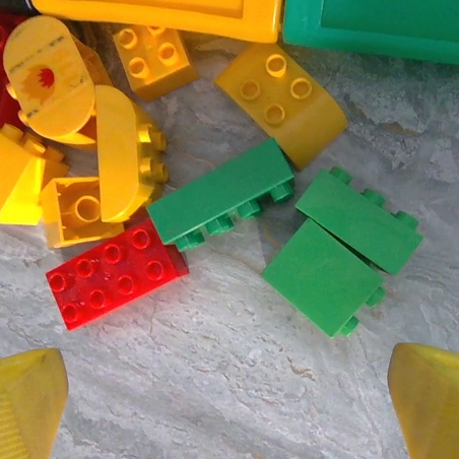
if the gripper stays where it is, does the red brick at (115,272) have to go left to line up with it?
no
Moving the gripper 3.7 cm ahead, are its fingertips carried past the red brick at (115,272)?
no
